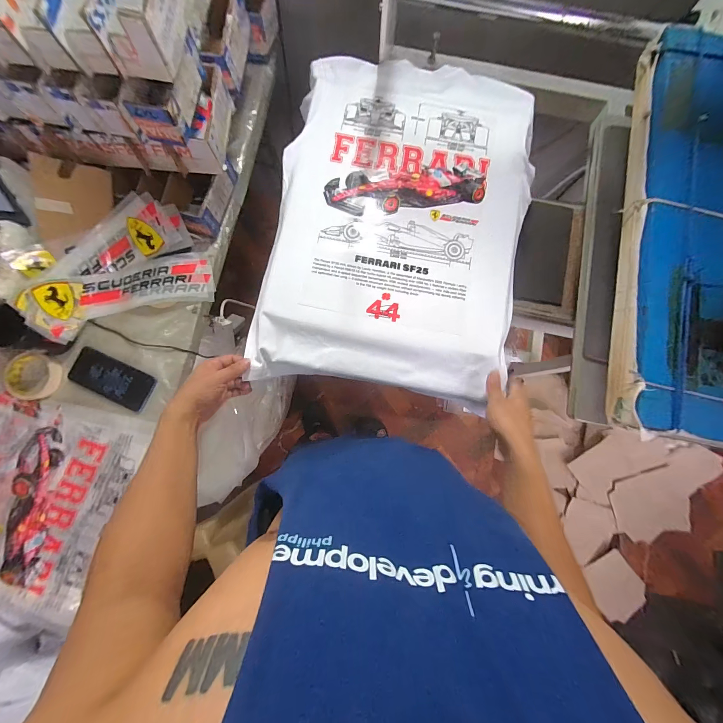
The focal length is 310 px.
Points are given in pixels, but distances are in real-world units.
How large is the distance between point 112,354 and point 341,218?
1.845 ft

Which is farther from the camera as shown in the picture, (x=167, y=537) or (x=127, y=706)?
(x=167, y=537)

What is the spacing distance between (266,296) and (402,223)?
0.907ft

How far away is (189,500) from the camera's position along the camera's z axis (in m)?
0.395

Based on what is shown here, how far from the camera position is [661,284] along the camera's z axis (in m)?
0.416

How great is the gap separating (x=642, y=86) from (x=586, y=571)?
5.786ft

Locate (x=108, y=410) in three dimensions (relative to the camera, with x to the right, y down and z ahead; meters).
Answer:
(-0.535, 0.104, 0.650)

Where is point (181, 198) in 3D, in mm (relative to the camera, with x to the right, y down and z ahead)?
(-386, -348, 658)

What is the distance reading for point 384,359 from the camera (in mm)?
531

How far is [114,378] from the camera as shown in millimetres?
652

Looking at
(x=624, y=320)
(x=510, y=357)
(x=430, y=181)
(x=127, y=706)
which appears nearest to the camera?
(x=127, y=706)

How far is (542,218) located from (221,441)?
1018mm

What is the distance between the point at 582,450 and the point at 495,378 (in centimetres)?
126.6

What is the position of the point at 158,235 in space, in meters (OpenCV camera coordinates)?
(-0.419, -0.260, 0.635)

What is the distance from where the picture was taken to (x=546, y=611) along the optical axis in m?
0.198

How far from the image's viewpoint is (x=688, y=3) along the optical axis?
0.653 meters

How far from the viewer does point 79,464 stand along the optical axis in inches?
24.64

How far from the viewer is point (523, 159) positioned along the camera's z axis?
584mm

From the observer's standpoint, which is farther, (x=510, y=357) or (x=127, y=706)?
(x=510, y=357)

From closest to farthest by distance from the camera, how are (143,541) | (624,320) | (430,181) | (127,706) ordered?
1. (127,706)
2. (143,541)
3. (624,320)
4. (430,181)

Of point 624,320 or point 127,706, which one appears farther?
point 624,320

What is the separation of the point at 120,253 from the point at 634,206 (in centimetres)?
94.5

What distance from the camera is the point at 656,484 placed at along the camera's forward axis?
140.1cm
